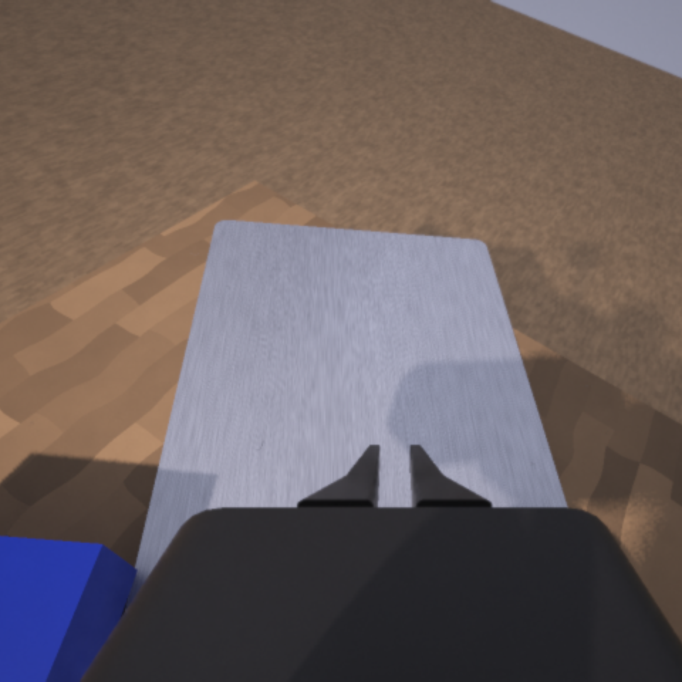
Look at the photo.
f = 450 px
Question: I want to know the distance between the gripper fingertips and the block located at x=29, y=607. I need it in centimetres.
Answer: 15.0 centimetres

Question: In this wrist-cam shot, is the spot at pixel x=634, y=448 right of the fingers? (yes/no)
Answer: yes

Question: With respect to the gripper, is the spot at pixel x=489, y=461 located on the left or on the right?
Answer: right

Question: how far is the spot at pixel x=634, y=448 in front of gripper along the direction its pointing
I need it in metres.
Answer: 0.128 metres

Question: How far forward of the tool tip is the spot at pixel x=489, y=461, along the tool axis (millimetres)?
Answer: 100 millimetres

